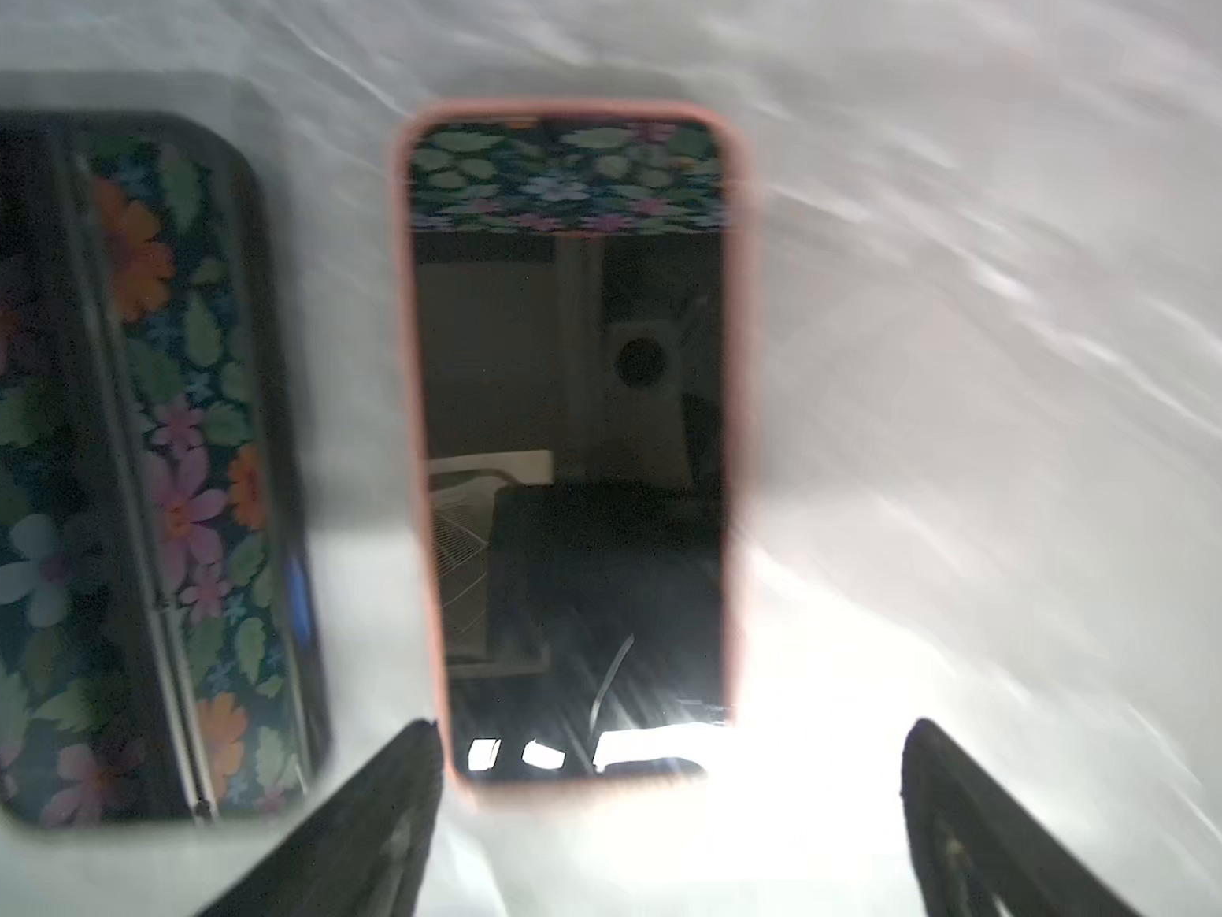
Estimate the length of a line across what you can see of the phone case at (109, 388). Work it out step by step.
Physical size ≈ 15.6 cm
Edges: (78, 113), (159, 817)
Size in the image = √((159 - 78)² + (817 - 113)²) = 709 px
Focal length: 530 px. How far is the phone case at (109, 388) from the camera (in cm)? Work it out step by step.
Distance from the camera = focal length · physical size / size in the image = 530 · 15.6 / 709 = 11.7 cm
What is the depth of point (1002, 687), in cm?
15.1
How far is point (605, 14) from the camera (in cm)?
12.2
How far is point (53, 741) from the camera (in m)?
0.129
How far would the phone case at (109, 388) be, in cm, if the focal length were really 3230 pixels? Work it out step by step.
Distance from the camera = focal length · physical size / size in the image = 3230 · 15.6 / 709 = 71.1 cm
